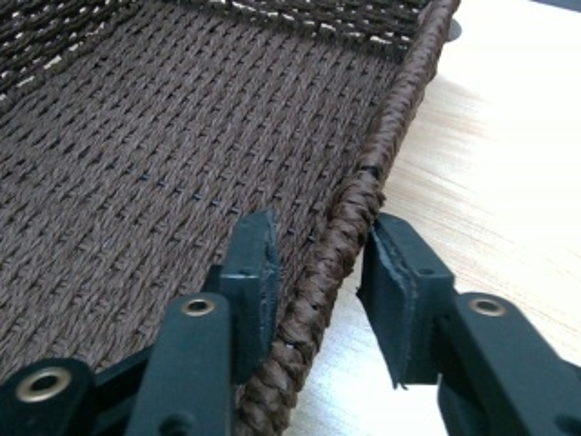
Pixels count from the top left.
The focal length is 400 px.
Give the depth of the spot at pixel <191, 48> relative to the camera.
29.7 centimetres

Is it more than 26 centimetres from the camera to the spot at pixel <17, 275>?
Nope

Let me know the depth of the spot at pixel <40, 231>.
21.2 centimetres

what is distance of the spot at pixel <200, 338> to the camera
6.2 centimetres

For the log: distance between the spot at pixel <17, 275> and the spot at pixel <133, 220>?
6.2 centimetres

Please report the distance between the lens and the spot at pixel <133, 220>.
21.5 centimetres

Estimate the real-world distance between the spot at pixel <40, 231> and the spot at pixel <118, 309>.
7.0 centimetres

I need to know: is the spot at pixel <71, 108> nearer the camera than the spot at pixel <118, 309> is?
Nope

